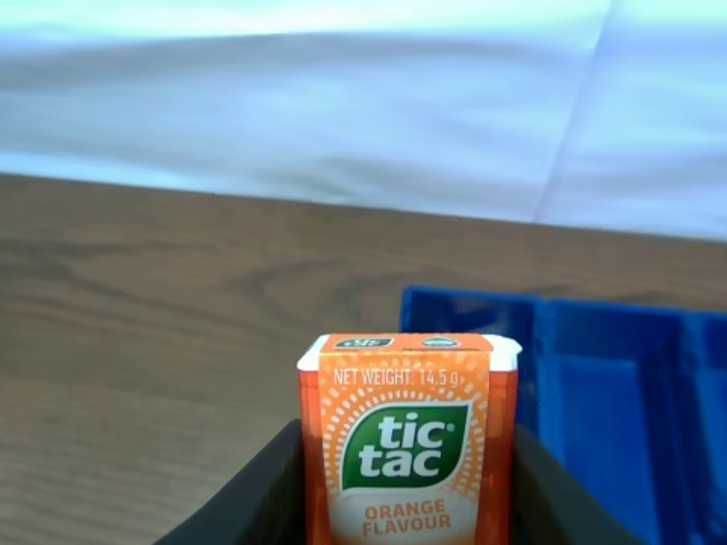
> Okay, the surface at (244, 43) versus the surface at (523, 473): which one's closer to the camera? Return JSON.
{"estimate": "surface at (523, 473)"}
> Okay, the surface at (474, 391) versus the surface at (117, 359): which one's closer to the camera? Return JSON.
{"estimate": "surface at (474, 391)"}
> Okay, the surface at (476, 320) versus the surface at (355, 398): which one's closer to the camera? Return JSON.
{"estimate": "surface at (355, 398)"}
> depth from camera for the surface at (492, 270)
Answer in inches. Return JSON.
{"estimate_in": 17.7}
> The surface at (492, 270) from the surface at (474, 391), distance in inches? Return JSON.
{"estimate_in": 15.1}
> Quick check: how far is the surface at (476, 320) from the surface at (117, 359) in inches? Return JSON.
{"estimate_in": 11.7}
